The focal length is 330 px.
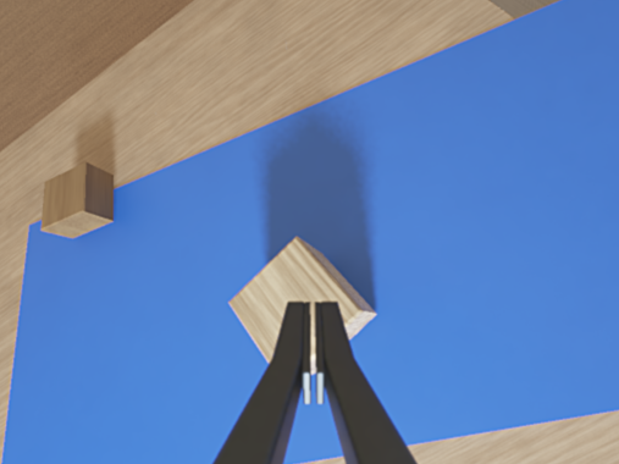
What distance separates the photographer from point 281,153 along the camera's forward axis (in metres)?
0.271

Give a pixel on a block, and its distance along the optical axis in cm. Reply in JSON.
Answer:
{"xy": [296, 285], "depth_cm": 18.1}

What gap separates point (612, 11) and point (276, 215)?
0.272 meters

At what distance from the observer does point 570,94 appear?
0.212 metres

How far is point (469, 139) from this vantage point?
225mm

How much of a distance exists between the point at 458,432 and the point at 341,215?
0.144 meters

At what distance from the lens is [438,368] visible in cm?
19.9

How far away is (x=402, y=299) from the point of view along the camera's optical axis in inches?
8.44

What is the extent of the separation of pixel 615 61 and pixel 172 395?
0.377 metres

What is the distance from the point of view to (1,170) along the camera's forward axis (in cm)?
39.4

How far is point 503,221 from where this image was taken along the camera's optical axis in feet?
0.678

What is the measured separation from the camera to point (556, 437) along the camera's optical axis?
0.581 ft

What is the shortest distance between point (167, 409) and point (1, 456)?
0.547 ft

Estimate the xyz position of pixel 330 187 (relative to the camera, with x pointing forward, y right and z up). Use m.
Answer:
(0.249, 0.016, 0.035)

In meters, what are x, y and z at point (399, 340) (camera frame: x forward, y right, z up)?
(0.209, 0.056, -0.065)
